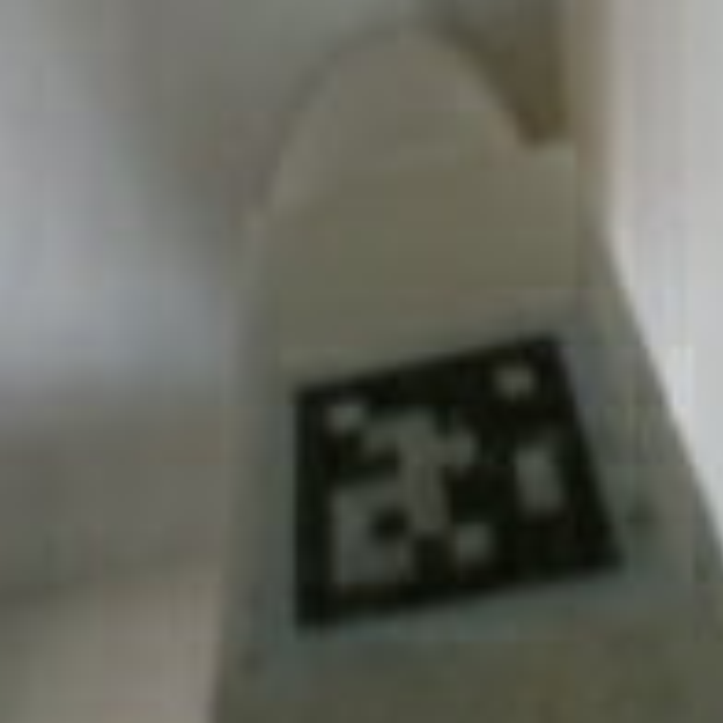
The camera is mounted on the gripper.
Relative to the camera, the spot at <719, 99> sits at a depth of 0.10 metres.
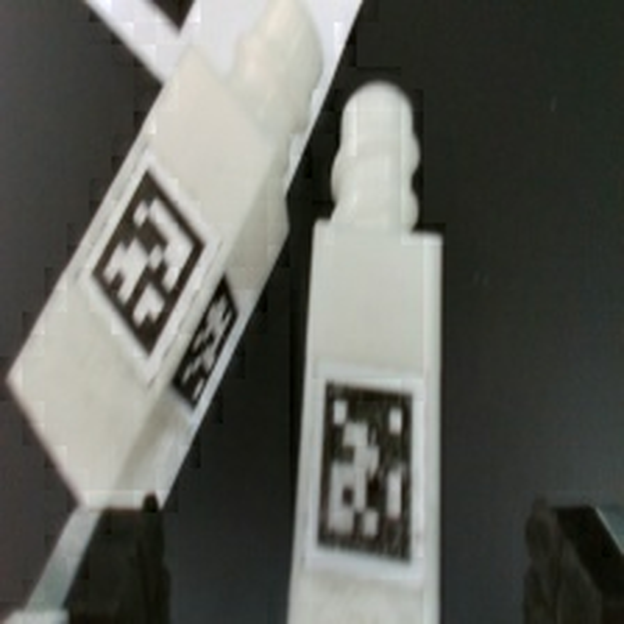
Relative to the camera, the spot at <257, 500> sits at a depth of 0.13 metres.
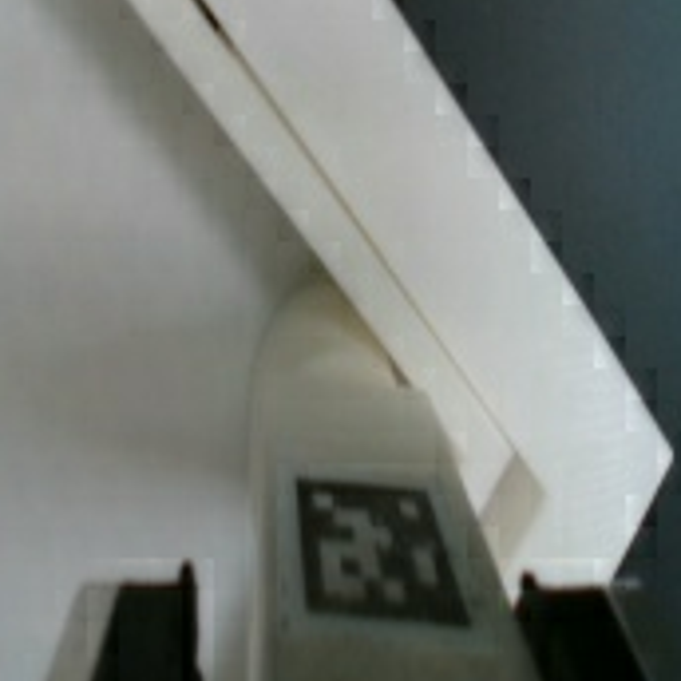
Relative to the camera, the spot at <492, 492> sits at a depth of 0.13 metres.
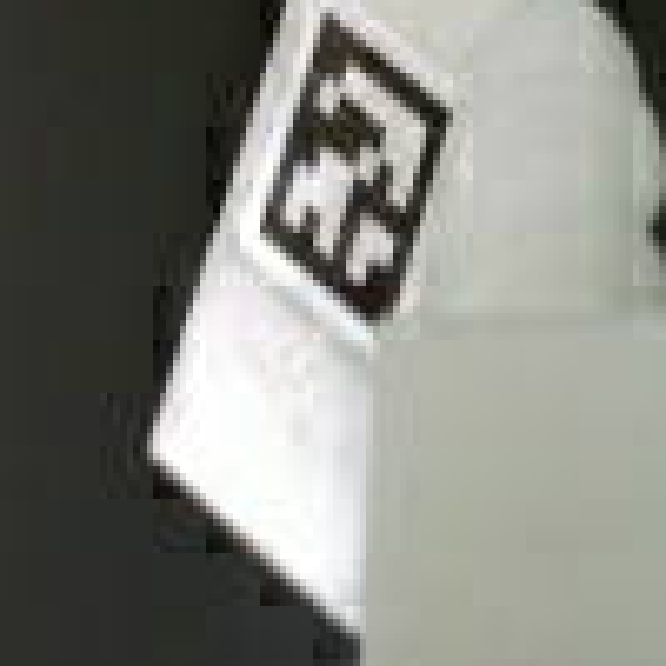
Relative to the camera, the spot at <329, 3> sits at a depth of 0.15 metres.
